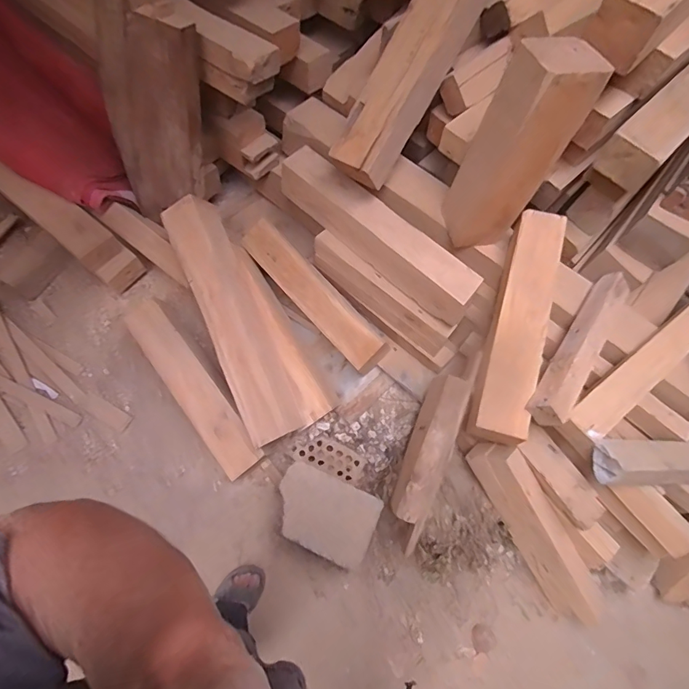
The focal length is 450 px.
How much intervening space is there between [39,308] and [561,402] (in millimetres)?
1802

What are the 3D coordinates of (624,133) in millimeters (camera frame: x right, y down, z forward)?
(668, -503, 1064)

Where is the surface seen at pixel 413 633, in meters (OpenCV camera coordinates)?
(0.199, 0.829, 1.279)

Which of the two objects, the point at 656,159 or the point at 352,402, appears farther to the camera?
the point at 352,402

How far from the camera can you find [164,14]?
1.27 m

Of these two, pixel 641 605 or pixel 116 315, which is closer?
pixel 641 605

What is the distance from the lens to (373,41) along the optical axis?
1576mm

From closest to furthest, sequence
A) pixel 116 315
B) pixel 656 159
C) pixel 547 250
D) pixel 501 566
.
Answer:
pixel 656 159
pixel 547 250
pixel 501 566
pixel 116 315

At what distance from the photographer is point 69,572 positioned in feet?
0.83

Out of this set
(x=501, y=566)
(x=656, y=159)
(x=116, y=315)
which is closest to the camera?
(x=656, y=159)

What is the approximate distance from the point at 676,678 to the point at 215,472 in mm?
1496

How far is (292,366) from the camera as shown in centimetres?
134.3

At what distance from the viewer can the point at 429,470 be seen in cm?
113.9

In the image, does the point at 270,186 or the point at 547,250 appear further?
the point at 270,186

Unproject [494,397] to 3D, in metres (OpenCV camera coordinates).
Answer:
(0.377, 0.133, 1.122)

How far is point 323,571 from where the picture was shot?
1357 millimetres

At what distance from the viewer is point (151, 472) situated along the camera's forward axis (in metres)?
1.41

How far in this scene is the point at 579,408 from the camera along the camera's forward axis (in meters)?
1.08

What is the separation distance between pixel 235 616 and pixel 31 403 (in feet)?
3.29

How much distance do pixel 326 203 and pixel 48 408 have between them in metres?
1.18

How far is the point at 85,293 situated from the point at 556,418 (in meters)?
1.70

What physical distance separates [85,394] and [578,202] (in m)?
1.72

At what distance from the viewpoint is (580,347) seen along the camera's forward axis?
1147mm
